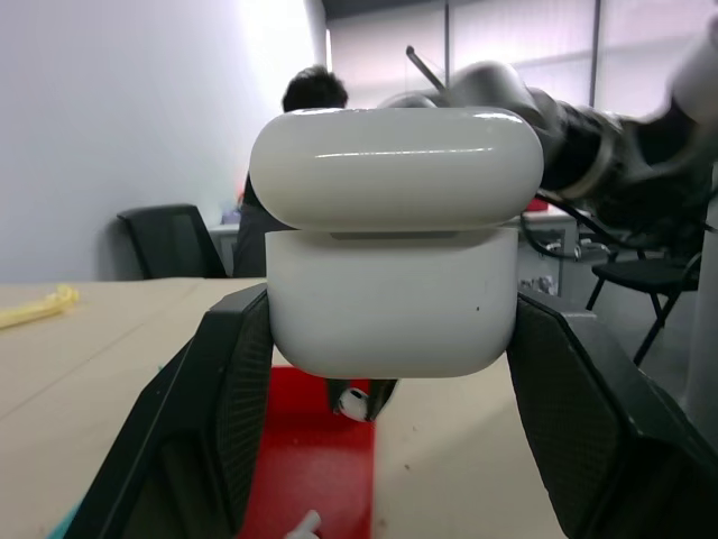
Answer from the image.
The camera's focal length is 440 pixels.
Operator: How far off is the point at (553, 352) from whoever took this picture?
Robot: Approx. 0.074 metres
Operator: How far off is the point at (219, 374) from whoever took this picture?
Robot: Approx. 0.065 metres
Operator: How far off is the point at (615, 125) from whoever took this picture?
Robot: Approx. 0.301 metres
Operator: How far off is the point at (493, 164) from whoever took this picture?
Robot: Approx. 0.073 metres
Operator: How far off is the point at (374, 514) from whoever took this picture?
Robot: Approx. 0.216 metres
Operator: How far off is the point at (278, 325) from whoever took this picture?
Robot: Approx. 0.089 metres
